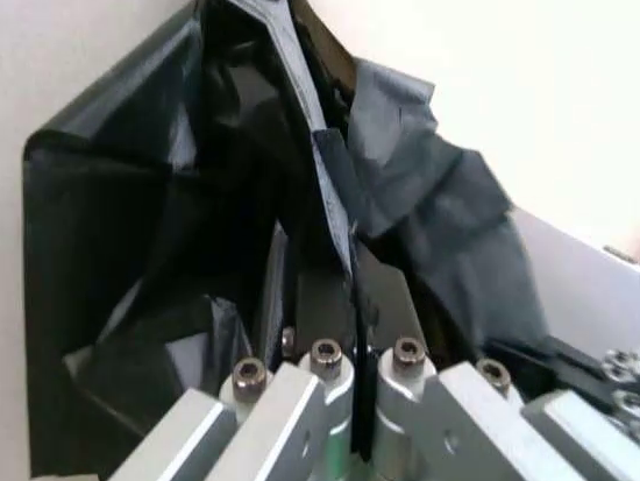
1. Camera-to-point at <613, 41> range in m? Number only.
0.780
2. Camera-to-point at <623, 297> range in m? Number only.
0.585
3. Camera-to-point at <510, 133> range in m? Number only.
0.675
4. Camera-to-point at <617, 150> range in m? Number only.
0.970
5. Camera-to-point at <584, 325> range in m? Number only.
0.626
